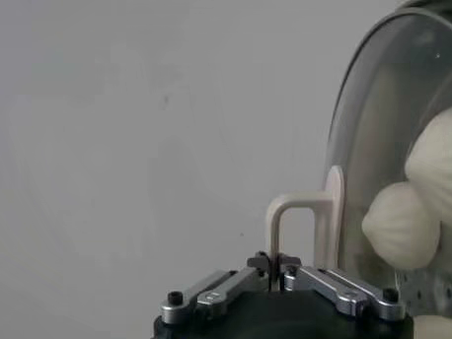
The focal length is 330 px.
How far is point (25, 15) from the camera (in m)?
0.537
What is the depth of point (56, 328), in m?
0.576
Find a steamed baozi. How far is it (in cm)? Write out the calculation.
Location: (401, 228)
Edge pixels: (376, 196), (427, 263)
Apparent size = sqrt((427 - 376)^2 + (263 - 196)^2) = 84 px
True size ≈ 6.7 cm
Distance = focal length * true size / apparent size = 330 * 6.7 / 84 = 26.3 cm
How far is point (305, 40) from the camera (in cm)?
53.8
